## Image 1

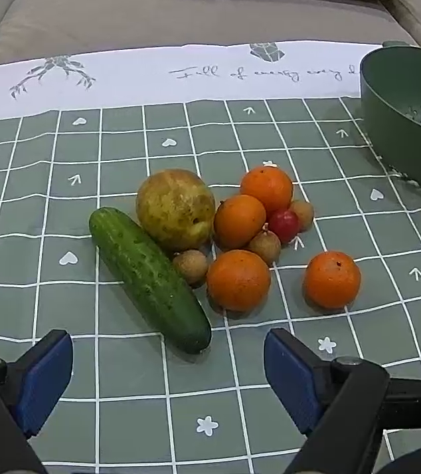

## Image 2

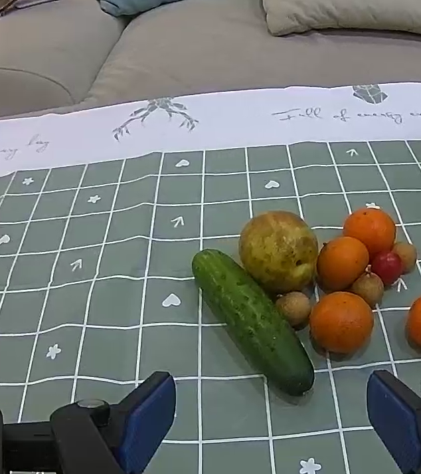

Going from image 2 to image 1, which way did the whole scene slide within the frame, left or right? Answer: Left
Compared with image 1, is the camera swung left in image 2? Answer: Yes
